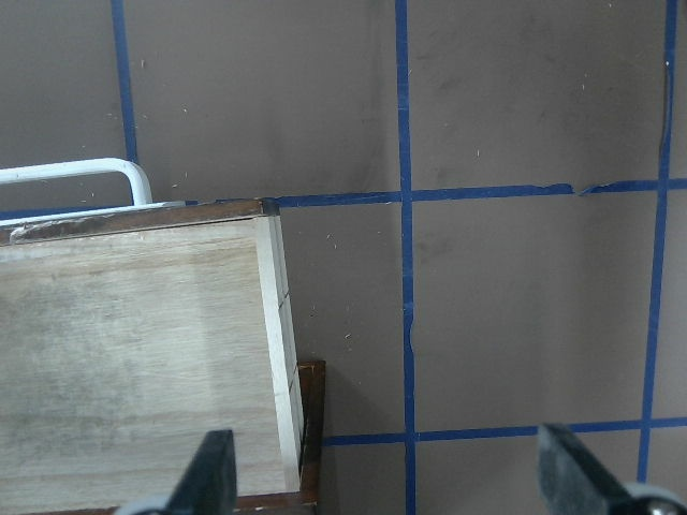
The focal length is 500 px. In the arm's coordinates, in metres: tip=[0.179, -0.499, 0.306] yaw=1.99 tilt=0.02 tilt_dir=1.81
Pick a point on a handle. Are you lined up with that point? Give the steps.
Handle: at (105, 165)
Going straight down, the gripper lands at: (354, 285)
Offset right in the image ≈ -0.151 m
Offset up in the image ≈ 0.102 m
Image right, in the arm's axes = (cos(yaw), sin(yaw)) = (cos(1.99), sin(1.99)) = (-0.407, 0.913)
Image up, in the arm's axes = (-sin(yaw), cos(yaw)) = (-0.913, -0.407)
Move = offset right × image right + offset up × image up = -0.151 × (-0.407, 0.913) + 0.102 × (-0.913, -0.407) = (-0.032, -0.179) m
Target = tip + move = (0.179, -0.499) + (-0.032, -0.179) = (0.147, -0.678) m
Length of the move = √((-0.032)² + (-0.179)²) = 0.182 m
Lined up (within 0.02 m)? 0.182 ≥ 0.02, so no
